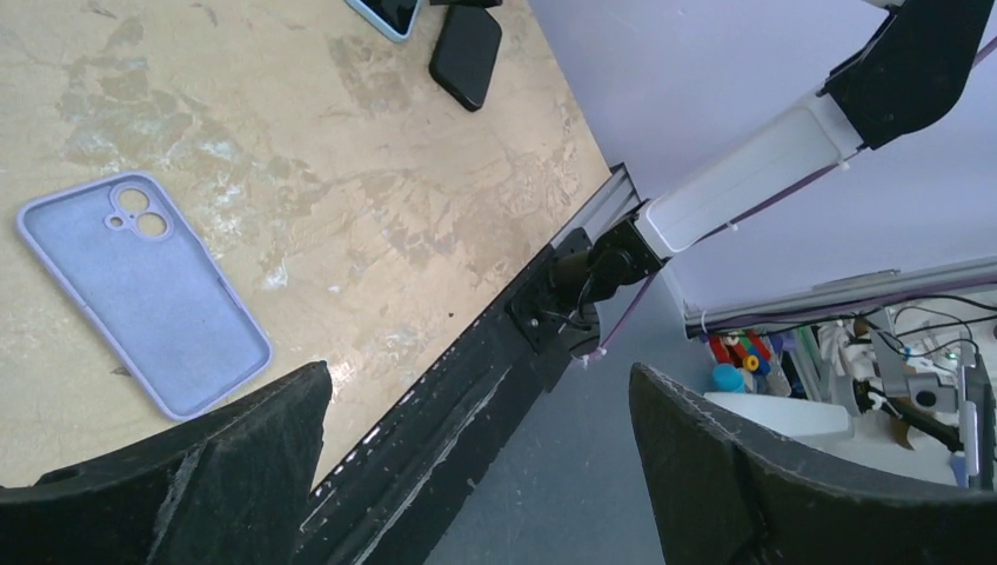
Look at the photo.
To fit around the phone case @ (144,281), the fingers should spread 8cm.
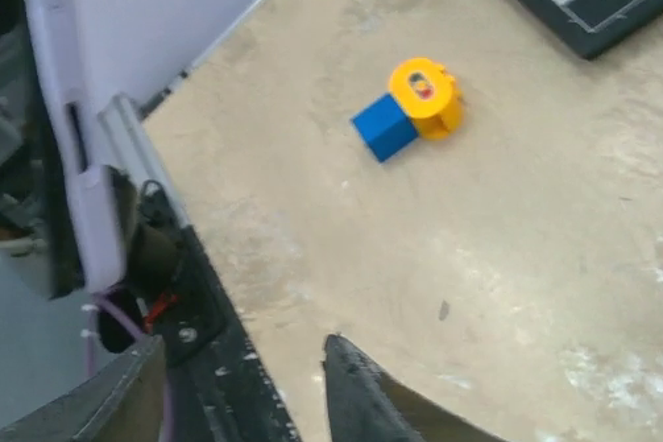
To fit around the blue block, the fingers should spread 4cm.
